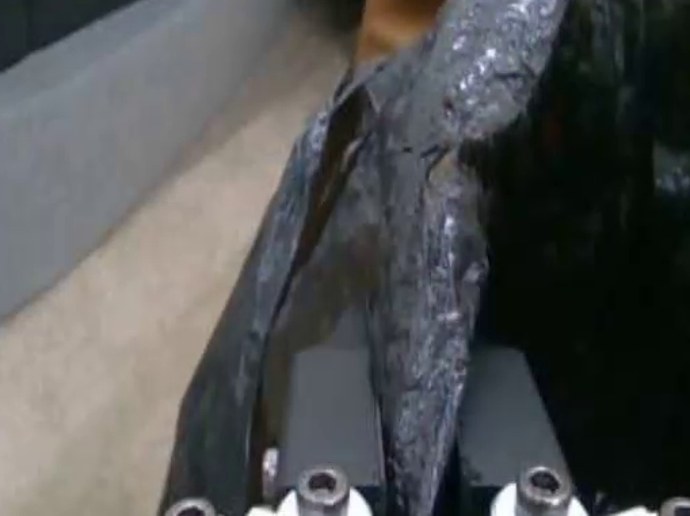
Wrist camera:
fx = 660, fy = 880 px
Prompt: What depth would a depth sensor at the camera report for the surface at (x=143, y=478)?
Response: Around 596 millimeters.

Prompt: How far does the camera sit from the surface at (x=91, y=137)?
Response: 710 millimeters from the camera.

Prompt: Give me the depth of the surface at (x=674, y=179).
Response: 185 millimeters or so.

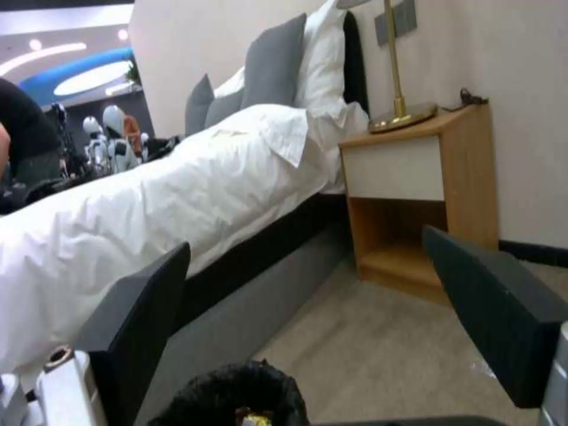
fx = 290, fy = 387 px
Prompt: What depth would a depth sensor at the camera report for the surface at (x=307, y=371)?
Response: Around 866 millimeters.

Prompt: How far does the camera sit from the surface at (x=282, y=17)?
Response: 1577 millimeters from the camera.

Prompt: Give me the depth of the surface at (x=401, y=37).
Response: 1129 millimeters or so.

